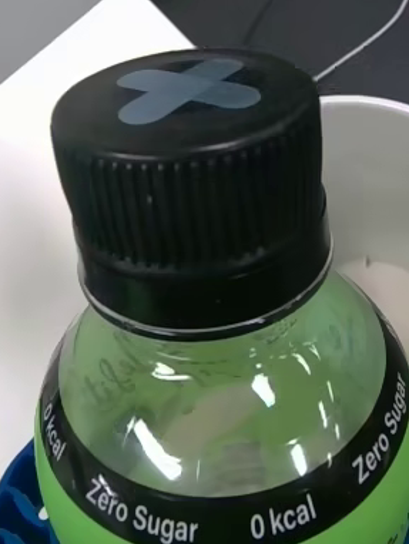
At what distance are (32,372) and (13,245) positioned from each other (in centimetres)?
15.6

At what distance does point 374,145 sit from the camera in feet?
1.092

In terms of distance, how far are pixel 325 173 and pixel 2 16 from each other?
4.869ft

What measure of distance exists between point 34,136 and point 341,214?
443mm

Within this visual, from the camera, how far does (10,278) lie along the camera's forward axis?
656 mm

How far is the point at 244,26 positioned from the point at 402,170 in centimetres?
140.6

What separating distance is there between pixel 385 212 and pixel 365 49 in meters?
1.175

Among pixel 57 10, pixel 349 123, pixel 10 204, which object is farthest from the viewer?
pixel 57 10

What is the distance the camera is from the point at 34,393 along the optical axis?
596 millimetres

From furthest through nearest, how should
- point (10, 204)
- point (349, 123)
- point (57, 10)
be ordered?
point (57, 10) > point (10, 204) > point (349, 123)

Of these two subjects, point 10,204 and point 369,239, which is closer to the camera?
point 369,239

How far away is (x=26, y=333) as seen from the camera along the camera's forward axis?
24.54 inches

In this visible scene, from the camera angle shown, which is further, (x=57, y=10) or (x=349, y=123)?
(x=57, y=10)

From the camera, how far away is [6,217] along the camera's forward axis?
68.7 centimetres

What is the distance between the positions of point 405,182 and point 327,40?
4.154 feet

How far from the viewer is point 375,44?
4.603ft

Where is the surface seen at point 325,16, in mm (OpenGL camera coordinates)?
(336, 712, -1490)

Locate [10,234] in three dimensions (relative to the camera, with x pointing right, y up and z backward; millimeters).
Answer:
(-228, 46, -676)

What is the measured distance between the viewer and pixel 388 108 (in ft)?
0.971

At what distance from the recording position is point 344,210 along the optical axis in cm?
42.5

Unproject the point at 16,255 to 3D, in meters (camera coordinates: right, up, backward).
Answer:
(-0.216, 0.020, -0.663)

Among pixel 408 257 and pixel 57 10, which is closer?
pixel 408 257

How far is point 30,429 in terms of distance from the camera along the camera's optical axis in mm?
585
